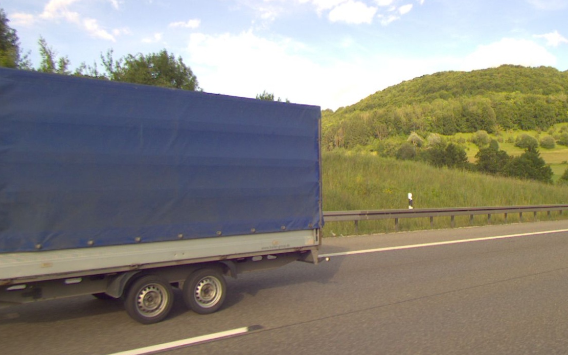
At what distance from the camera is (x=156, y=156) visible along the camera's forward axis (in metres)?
5.59

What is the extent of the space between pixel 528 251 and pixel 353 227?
6931mm

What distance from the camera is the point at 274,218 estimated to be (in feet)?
21.3

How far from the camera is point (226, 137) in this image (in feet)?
20.0

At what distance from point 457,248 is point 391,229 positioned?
544 centimetres

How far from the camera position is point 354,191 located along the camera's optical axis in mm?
22997

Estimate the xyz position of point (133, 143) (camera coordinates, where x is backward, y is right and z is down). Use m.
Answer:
(-5.45, -1.56, -0.34)

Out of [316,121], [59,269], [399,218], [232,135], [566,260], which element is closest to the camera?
[59,269]

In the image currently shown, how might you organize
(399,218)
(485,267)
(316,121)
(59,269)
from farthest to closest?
(399,218) > (485,267) > (316,121) > (59,269)

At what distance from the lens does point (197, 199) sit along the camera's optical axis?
5.88 m

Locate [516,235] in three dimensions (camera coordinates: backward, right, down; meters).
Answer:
(-14.94, 7.08, 1.68)

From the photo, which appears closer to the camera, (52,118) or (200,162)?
(52,118)

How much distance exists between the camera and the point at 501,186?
29.3 meters

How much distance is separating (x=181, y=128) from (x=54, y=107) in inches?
50.6

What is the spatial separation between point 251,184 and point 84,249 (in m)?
2.02

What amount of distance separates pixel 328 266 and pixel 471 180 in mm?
23013

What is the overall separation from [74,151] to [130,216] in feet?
2.72

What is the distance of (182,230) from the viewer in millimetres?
5757

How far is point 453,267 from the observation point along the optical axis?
9084 millimetres

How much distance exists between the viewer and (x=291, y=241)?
6640mm

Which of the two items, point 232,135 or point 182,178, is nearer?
point 182,178

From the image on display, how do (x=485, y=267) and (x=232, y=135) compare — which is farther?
(x=485, y=267)

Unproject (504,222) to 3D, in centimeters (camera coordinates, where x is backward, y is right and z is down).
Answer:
(-1983, 888, 175)
